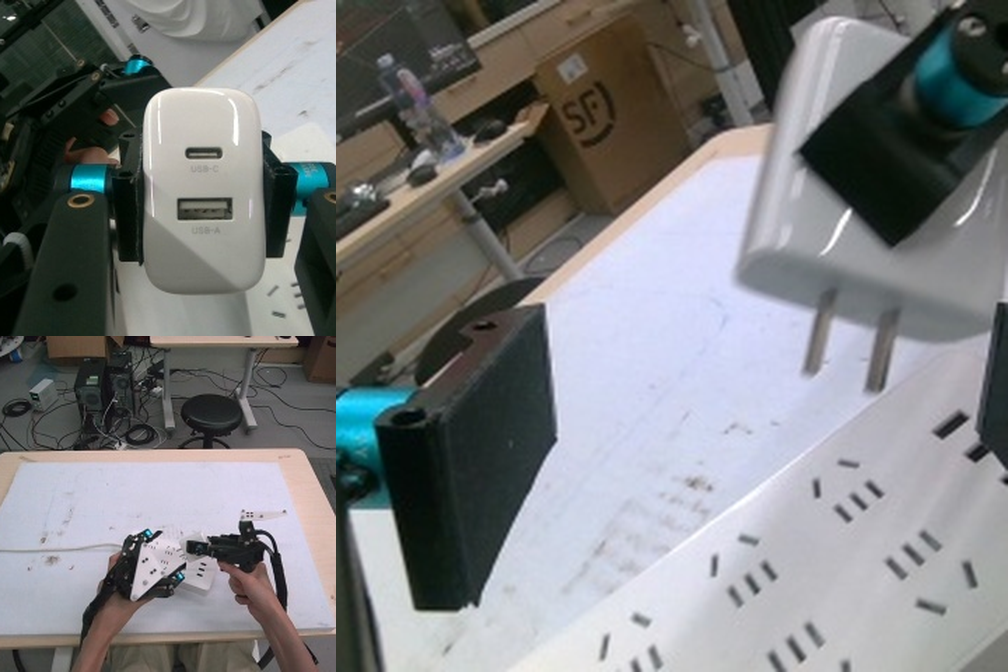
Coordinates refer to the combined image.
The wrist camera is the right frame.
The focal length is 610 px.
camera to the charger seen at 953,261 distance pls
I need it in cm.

Its depth is about 10.7 centimetres.

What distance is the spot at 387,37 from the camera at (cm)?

160.8 centimetres or so.

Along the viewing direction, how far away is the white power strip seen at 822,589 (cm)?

I'd say 17.3 centimetres.

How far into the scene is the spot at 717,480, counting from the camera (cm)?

Roughly 26.6 centimetres from the viewpoint.

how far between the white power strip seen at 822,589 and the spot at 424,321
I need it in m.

1.956 metres

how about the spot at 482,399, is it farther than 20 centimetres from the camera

nope

